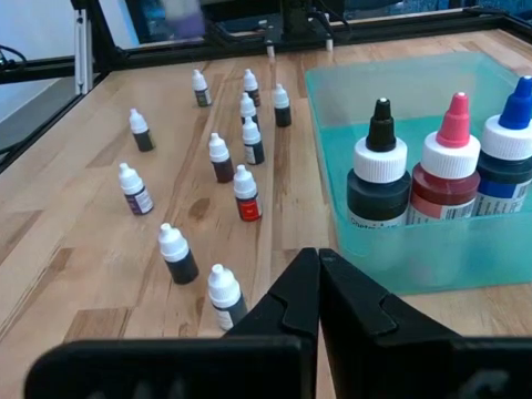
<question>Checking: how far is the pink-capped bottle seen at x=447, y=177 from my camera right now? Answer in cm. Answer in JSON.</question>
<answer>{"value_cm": 18.1}</answer>
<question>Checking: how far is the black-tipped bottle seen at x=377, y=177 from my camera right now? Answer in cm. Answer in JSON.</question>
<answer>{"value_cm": 18.7}</answer>
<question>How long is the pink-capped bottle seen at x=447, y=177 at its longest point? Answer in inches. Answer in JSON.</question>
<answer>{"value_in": 2.5}</answer>
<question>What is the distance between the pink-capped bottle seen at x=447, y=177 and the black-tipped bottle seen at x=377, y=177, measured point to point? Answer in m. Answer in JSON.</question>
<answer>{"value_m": 0.034}</answer>
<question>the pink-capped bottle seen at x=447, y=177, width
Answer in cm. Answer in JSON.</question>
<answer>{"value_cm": 2.6}</answer>
